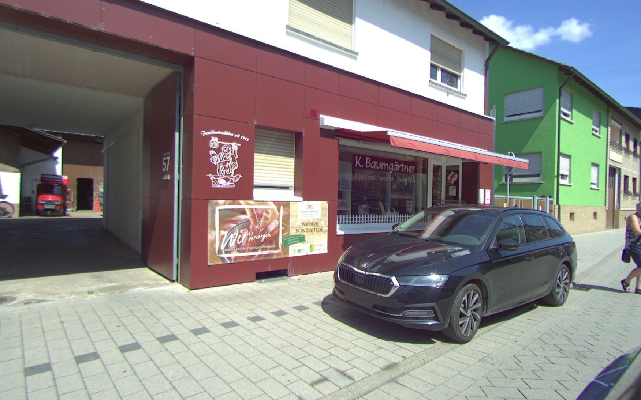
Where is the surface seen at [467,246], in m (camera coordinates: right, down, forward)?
(1.76, 0.54, 4.39)

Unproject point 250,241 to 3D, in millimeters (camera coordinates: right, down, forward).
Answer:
(-1189, 688, 6158)

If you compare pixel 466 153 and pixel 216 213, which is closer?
pixel 216 213

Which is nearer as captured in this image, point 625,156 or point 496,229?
point 496,229

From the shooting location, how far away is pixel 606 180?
21.8m

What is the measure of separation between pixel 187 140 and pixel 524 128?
54.1 feet

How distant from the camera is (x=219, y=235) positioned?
5797mm

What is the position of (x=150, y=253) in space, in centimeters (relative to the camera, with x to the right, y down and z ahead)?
(-333, 101, 703)

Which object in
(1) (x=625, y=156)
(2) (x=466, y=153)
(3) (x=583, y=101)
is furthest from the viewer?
(1) (x=625, y=156)

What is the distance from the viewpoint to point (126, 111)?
917 centimetres

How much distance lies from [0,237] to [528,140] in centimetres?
2011

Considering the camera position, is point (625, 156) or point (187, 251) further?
point (625, 156)

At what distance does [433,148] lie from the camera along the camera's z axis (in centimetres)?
711

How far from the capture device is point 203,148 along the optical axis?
5624 millimetres

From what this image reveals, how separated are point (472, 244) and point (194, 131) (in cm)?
421

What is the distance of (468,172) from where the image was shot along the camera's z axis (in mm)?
11384

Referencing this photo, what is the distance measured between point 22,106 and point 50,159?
14745mm

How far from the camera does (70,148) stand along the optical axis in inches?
870

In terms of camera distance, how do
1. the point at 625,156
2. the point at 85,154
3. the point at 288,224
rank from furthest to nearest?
the point at 625,156
the point at 85,154
the point at 288,224

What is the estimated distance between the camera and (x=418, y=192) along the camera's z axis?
31.8 feet

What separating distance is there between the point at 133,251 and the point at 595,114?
2317 cm

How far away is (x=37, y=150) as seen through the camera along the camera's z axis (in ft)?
66.9

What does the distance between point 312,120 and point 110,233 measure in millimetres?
8231
